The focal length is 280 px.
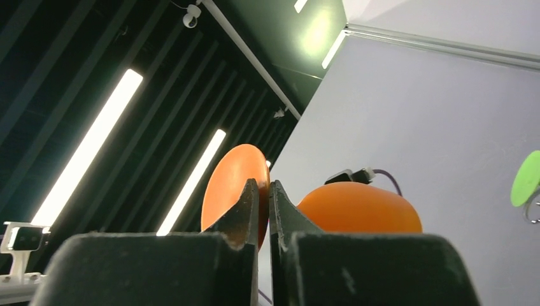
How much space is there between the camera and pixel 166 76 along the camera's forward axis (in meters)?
2.129

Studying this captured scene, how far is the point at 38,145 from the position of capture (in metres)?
1.697

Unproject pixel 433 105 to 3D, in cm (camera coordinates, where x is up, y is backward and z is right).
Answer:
(14.8, -83.4, 50.3)

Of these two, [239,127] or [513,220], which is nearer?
[513,220]

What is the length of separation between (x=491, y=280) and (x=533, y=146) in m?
0.356

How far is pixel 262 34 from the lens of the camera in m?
2.216

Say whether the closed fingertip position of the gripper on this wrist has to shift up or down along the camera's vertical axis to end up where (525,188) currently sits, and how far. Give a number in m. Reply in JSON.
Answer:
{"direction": "down", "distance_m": 0.027}

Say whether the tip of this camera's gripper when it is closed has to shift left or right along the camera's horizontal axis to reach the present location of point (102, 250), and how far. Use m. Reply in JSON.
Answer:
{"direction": "left", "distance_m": 0.019}

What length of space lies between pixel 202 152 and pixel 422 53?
1.937m

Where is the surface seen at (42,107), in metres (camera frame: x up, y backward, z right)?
(0.287, -1.684, -1.397)

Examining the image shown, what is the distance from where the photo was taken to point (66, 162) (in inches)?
71.88

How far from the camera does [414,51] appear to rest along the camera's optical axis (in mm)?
910

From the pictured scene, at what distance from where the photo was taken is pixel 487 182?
0.720 metres

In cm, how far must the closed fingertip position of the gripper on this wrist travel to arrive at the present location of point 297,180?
81.5

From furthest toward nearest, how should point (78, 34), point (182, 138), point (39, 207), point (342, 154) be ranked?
point (182, 138), point (39, 207), point (78, 34), point (342, 154)

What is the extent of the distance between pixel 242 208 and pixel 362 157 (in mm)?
842

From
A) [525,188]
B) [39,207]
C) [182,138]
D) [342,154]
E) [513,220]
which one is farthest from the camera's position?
[182,138]

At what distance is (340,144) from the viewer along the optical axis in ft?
3.042

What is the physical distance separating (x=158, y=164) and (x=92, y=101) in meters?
0.677

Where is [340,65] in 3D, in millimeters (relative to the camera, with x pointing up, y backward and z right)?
(325, -1015, 265)

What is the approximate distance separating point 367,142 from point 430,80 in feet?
0.898

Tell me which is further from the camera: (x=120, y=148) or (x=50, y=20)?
(x=120, y=148)

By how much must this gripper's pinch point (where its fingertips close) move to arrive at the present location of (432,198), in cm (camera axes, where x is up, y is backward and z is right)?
(-10.8, -61.4, 46.0)

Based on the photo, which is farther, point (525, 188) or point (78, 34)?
point (78, 34)

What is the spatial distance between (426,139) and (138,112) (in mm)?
1963

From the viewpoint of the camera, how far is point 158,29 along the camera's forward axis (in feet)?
6.583

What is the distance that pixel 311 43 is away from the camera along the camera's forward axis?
6.526 ft
